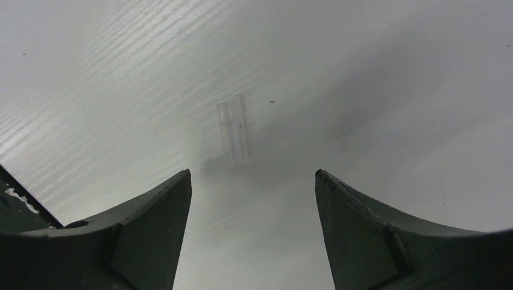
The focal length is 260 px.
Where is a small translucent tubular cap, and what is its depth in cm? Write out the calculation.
Position in the image: (230, 116)
Opposite edges: (228, 101), (236, 165)
Apparent size = √((236 − 228)² + (165 − 101)²) = 64 px
Actual size ≈ 4.1 cm
Distance = focal length × actual size ÷ apparent size = 260 × 4.1 ÷ 64 = 16.7 cm
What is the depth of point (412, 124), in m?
0.159
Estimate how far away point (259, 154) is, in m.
0.166
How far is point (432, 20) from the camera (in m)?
0.140
